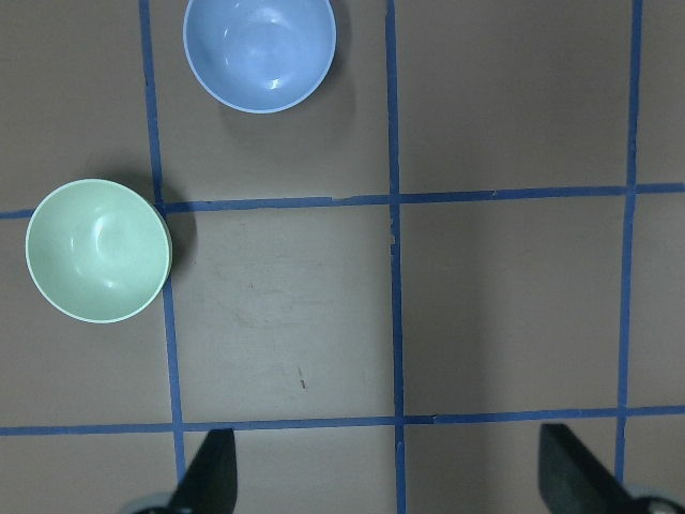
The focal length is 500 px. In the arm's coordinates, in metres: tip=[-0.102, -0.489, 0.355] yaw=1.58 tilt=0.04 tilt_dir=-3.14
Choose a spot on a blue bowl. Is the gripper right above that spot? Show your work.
Blue bowl: at (260, 54)
Where the gripper would land: (360, 286)
Gap right in the picture: about -0.095 m
Gap up in the picture: about 0.234 m
Picture right, in the arm's axes = (cos(yaw), sin(yaw)) = (cos(1.58), sin(1.58)) = (-0.009, 1.000)
Picture up, in the arm's axes = (-sin(yaw), cos(yaw)) = (-1.000, -0.009)
Move = gap right * picture right + gap up * picture up = -0.095 * (-0.009, 1.000) + 0.234 * (-1.000, -0.009) = (-0.233, -0.097) m
Goal = tip + move = (-0.102, -0.489) + (-0.233, -0.097) = (-0.335, -0.586) m
Length of the move = sqrt((-0.233)^2 + (-0.097)^2) = 0.252 m
Lined up (within 0.02 m)? 0.252 >= 0.02, so no
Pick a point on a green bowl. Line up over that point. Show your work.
Green bowl: at (99, 241)
Where the gripper would land: (360, 286)
Gap right in the picture: about -0.270 m
Gap up in the picture: about 0.053 m
Picture right, in the arm's axes = (cos(yaw), sin(yaw)) = (cos(1.58), sin(1.58)) = (-0.009, 1.000)
Picture up, in the arm's axes = (-sin(yaw), cos(yaw)) = (-1.000, -0.009)
Move = gap right * picture right + gap up * picture up = -0.270 * (-0.009, 1.000) + 0.053 * (-1.000, -0.009) = (-0.051, -0.270) m
Goal = tip + move = (-0.102, -0.489) + (-0.051, -0.270) = (-0.153, -0.759) m
Length of the move = sqrt((-0.051)^2 + (-0.270)^2) = 0.275 m
Lined up before the move (within 0.02 m)? 0.275 >= 0.02, so no
